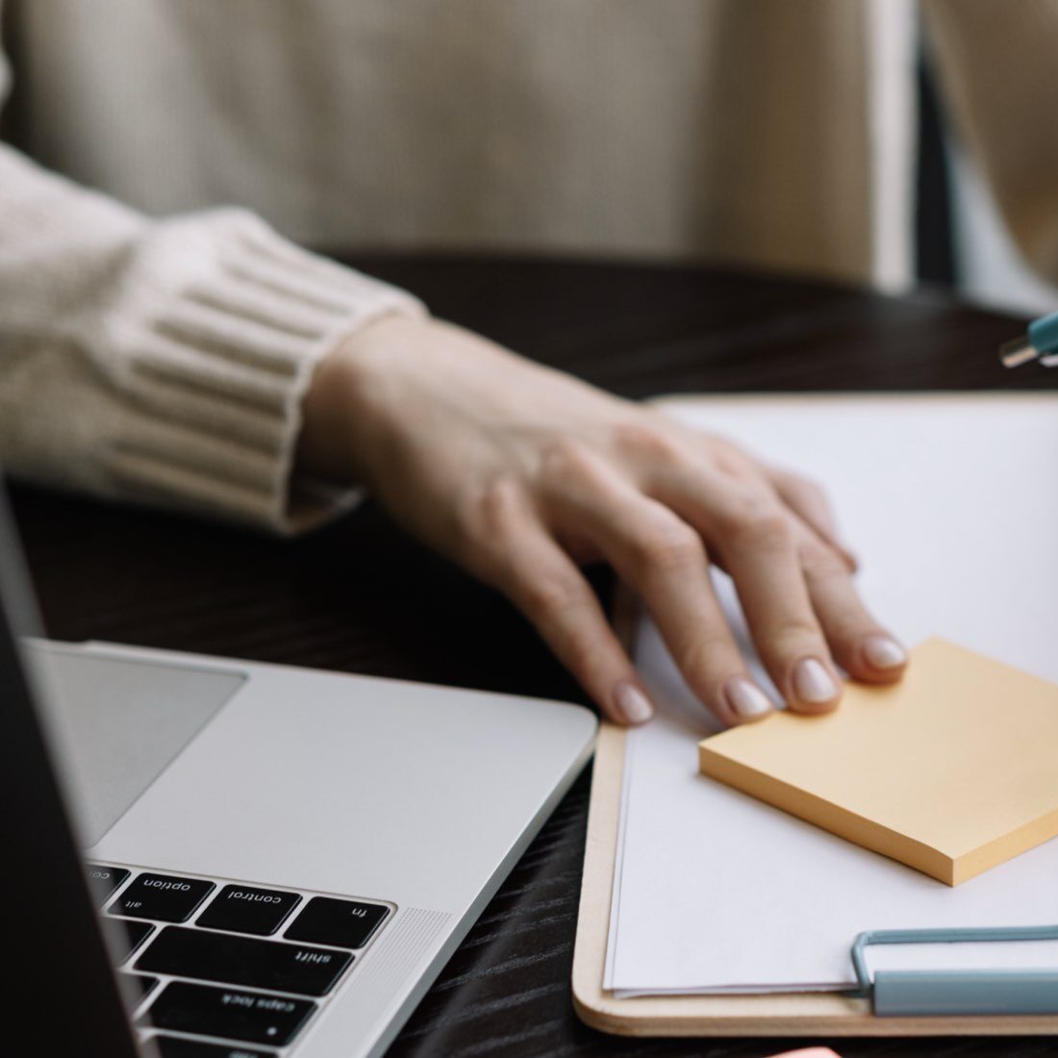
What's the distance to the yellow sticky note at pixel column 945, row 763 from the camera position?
42.3 centimeters
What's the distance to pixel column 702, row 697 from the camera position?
45.7 centimeters
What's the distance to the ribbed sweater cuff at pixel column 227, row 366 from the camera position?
56.7 centimeters
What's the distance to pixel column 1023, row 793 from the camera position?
41.1 centimeters
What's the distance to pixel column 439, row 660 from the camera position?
49.3 centimeters
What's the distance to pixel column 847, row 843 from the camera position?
40.9 centimeters
